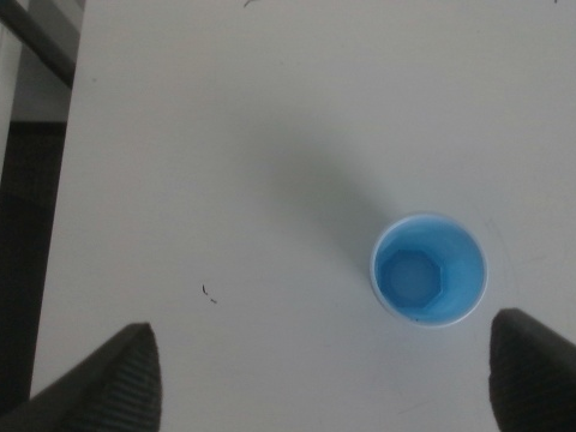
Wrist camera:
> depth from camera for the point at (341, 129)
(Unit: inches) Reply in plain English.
Roughly 17.1 inches.
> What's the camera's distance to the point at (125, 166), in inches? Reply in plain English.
About 17.5 inches.
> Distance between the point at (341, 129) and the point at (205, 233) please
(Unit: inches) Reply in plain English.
Around 5.3 inches, point to point.
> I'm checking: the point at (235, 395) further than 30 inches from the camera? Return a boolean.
false
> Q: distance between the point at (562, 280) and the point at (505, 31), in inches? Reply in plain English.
Roughly 8.1 inches.
